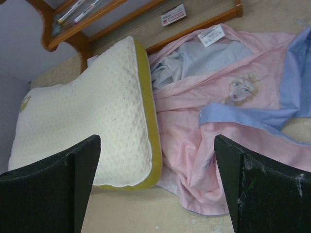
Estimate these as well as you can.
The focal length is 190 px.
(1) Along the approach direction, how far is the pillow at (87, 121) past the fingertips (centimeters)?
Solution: 20.1
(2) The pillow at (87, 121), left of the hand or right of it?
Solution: left
